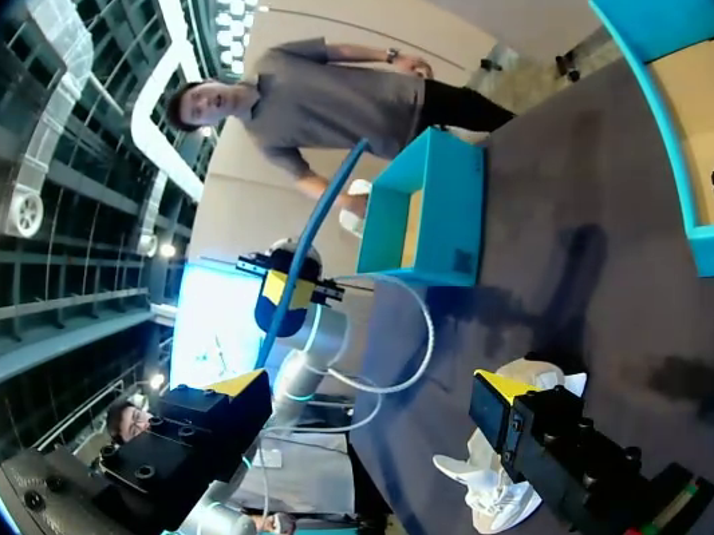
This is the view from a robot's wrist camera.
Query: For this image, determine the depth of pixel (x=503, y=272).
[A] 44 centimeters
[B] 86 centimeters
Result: [A] 44 centimeters
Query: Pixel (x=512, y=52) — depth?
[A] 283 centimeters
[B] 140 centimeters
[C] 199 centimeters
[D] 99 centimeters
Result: [B] 140 centimeters
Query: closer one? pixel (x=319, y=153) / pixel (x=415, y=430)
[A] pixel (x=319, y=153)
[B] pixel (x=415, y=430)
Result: [B] pixel (x=415, y=430)
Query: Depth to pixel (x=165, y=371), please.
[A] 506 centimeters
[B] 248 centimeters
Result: [A] 506 centimeters
